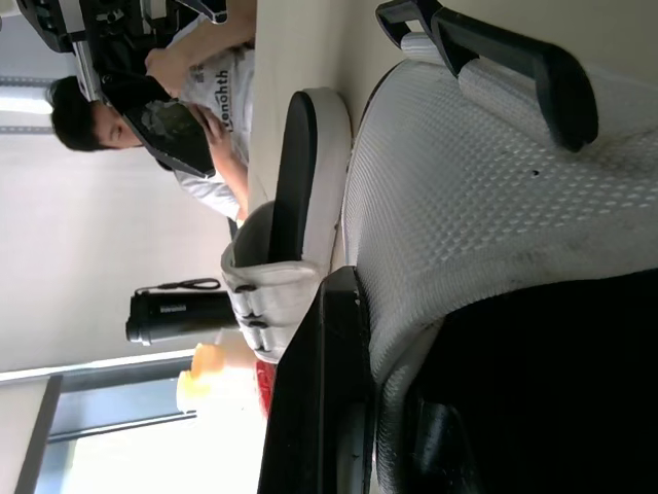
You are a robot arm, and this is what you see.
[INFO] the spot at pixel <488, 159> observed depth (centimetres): 6.7
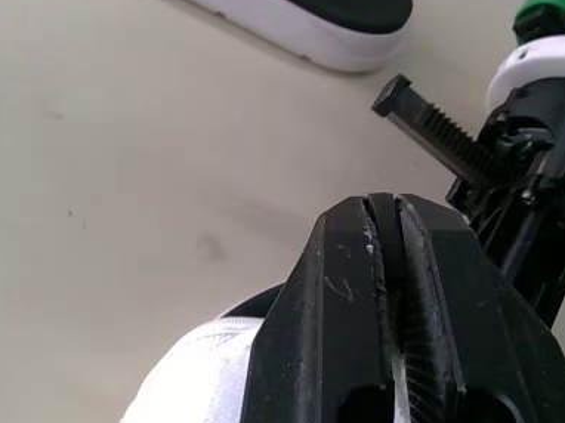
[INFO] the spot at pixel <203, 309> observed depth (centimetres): 19.1
